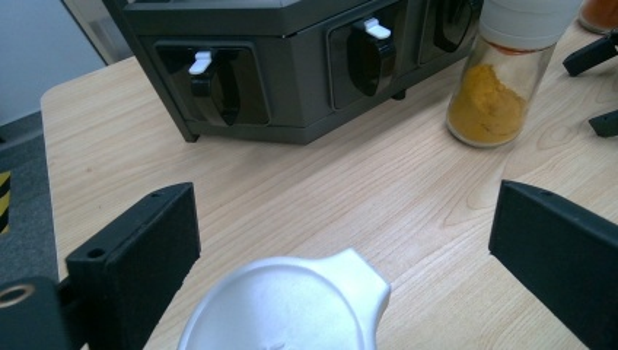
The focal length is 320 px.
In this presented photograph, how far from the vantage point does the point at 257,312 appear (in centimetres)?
10.1

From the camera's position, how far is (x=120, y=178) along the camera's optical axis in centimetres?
31.9

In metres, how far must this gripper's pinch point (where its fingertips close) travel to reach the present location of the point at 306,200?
0.165

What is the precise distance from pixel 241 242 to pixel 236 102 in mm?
120

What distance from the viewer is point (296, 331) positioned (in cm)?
9.6

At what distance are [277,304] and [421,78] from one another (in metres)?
0.324

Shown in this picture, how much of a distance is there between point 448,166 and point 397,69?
11.0cm

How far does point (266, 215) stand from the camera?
0.896ft

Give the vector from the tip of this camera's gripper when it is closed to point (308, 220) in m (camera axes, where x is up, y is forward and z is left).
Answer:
(-0.030, 0.151, 0.011)

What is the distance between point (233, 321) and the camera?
100mm

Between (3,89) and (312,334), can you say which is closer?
(312,334)

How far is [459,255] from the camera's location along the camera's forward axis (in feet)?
0.761

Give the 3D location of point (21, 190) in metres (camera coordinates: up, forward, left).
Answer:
(-0.052, 1.109, 1.018)

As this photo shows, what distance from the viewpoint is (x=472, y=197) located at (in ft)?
0.857

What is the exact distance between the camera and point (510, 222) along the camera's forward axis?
0.088m

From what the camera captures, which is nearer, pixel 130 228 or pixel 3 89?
pixel 130 228

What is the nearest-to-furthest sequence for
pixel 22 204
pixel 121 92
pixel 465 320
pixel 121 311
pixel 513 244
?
pixel 121 311
pixel 513 244
pixel 465 320
pixel 121 92
pixel 22 204

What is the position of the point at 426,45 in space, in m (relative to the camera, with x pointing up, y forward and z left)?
(0.130, 0.316, -0.117)

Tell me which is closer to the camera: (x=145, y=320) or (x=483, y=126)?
(x=145, y=320)

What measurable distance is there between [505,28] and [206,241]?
0.276 meters

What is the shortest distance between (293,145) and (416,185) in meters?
0.125

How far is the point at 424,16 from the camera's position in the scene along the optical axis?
28.7cm

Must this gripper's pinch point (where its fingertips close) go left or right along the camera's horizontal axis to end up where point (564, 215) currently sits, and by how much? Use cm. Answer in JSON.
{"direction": "right", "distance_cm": 4.9}

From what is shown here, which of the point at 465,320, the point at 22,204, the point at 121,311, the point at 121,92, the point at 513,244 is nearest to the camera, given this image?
the point at 121,311

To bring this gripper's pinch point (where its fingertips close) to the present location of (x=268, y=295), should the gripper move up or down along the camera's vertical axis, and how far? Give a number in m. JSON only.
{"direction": "down", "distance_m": 0.032}

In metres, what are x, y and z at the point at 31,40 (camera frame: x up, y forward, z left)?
(0.526, 1.222, 1.081)
